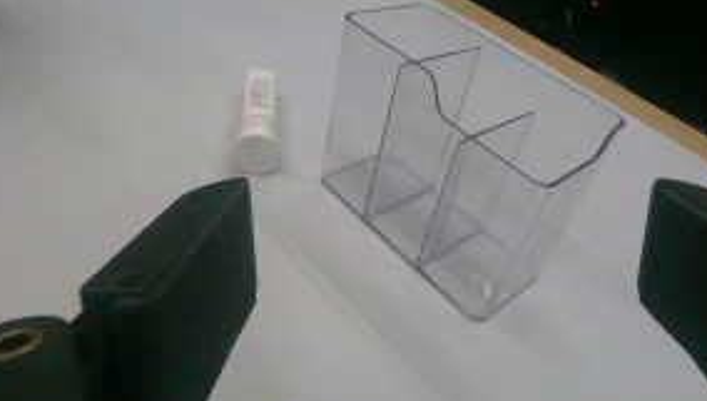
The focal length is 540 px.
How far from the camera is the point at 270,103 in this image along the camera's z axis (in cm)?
33.5

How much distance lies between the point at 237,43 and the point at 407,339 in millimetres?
288

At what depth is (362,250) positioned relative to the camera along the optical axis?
284mm

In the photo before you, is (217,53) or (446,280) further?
(217,53)

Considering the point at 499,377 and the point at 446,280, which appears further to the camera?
the point at 446,280

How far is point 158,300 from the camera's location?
64 mm

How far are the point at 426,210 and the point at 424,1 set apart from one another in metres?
0.410

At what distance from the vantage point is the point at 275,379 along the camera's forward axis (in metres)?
0.221

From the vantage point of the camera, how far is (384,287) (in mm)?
268

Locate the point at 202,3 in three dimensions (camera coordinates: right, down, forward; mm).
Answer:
(-132, -173, 478)

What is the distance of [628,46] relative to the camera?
1.921 metres

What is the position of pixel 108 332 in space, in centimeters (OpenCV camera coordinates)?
(-2.8, 1.5, 6.4)

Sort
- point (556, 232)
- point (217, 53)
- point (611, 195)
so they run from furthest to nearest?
1. point (217, 53)
2. point (611, 195)
3. point (556, 232)

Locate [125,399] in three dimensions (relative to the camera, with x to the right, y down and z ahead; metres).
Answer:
(-0.026, 0.023, 0.066)

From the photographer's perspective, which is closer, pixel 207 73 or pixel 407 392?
pixel 407 392

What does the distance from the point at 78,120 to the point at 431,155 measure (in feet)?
0.695

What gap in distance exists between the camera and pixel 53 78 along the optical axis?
348mm

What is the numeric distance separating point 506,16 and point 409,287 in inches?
63.43

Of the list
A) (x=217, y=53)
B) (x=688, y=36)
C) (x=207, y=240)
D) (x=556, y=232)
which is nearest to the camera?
(x=207, y=240)

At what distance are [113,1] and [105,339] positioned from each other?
45.2 cm

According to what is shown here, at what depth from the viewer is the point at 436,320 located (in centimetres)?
25.8

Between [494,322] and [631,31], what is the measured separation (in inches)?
79.33

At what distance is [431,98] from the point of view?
0.229m
